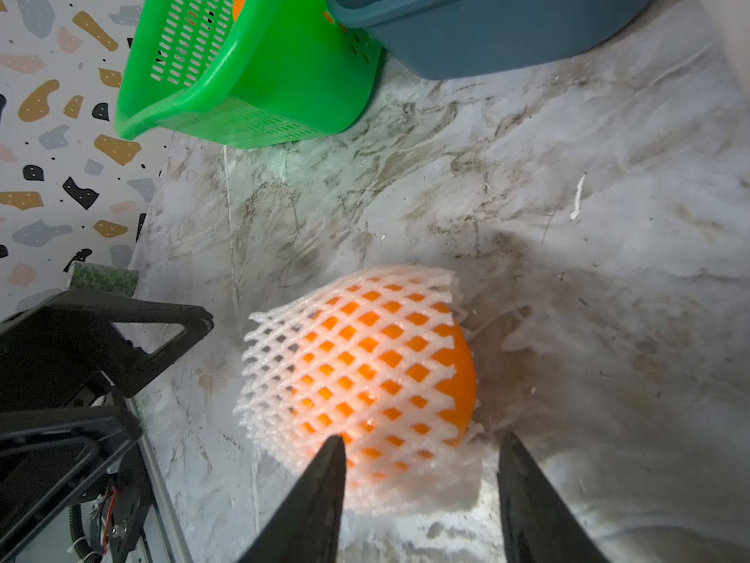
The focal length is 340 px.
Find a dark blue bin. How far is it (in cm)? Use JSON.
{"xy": [463, 19], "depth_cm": 13.9}
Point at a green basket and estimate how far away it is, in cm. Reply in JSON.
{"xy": [266, 79], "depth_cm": 18.4}
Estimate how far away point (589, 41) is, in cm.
14.1
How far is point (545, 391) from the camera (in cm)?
13.5
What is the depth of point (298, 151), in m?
0.288
